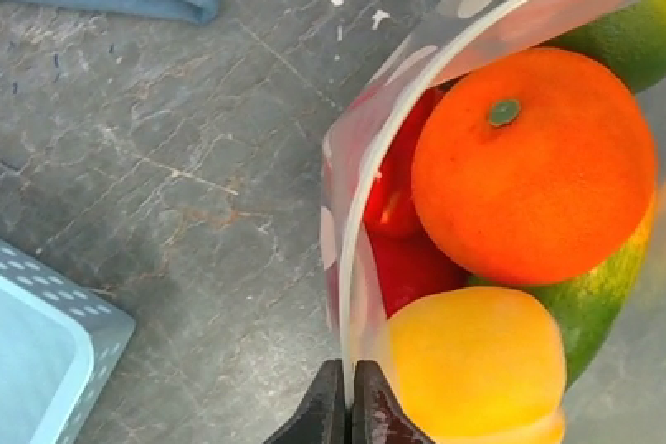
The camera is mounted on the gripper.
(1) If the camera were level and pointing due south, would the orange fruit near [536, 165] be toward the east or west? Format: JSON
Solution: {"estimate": "west"}
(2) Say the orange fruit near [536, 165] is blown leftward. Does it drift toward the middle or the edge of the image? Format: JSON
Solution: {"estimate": "the middle"}
